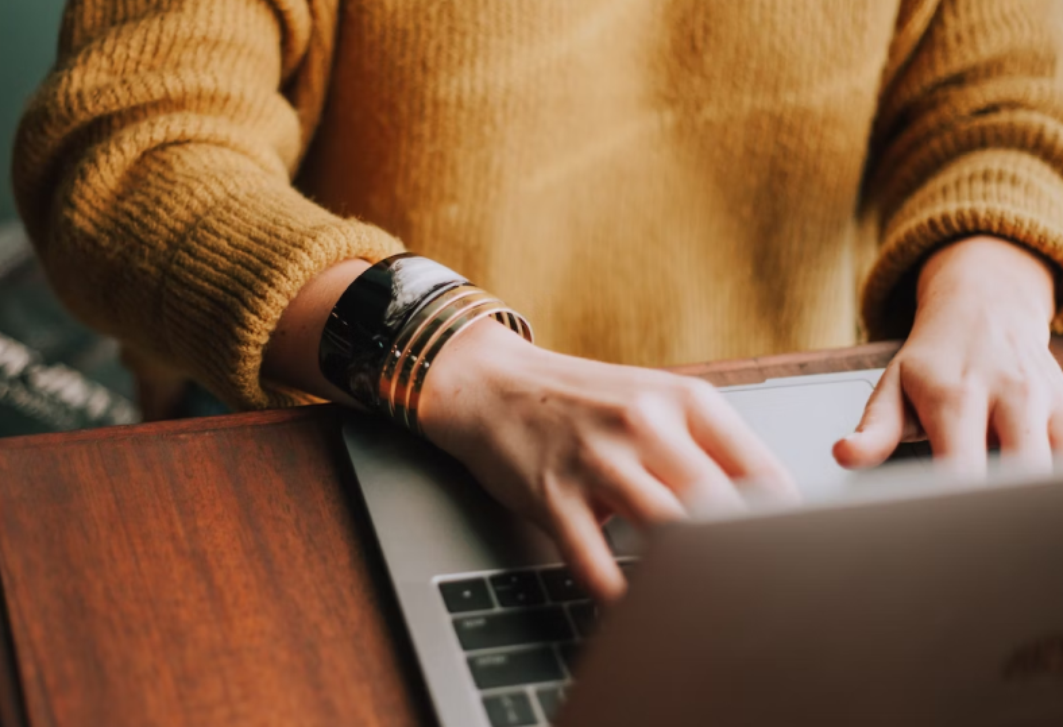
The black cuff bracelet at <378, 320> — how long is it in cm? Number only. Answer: 6.0
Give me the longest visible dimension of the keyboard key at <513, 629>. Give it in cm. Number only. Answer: 3.6
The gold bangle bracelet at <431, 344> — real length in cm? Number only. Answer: 6.0
